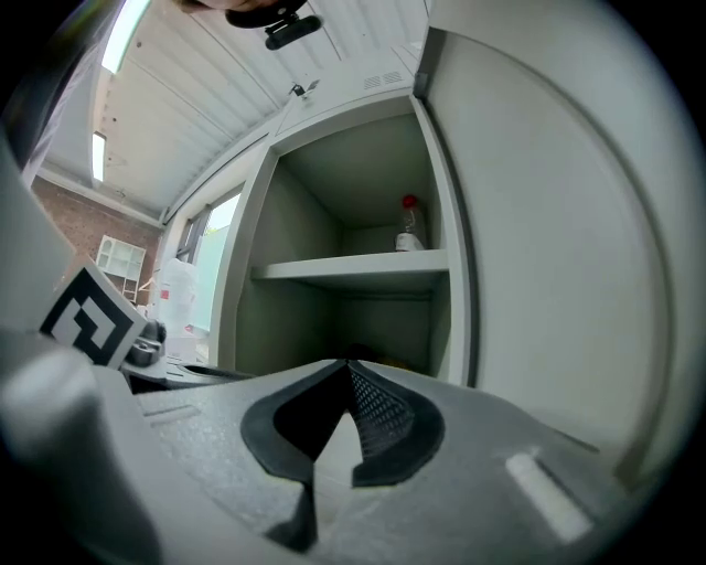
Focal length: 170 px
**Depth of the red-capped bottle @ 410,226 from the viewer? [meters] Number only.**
0.369

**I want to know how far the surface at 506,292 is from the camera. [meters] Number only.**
0.068

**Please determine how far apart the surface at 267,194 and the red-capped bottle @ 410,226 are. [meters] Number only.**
0.312

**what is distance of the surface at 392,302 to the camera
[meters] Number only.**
0.491

